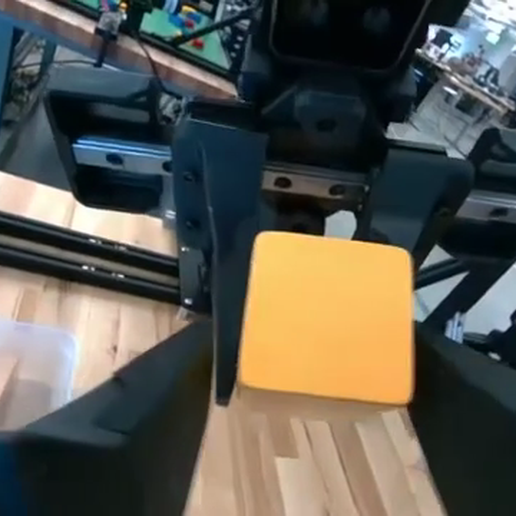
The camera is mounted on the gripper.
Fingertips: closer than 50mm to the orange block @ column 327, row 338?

Yes

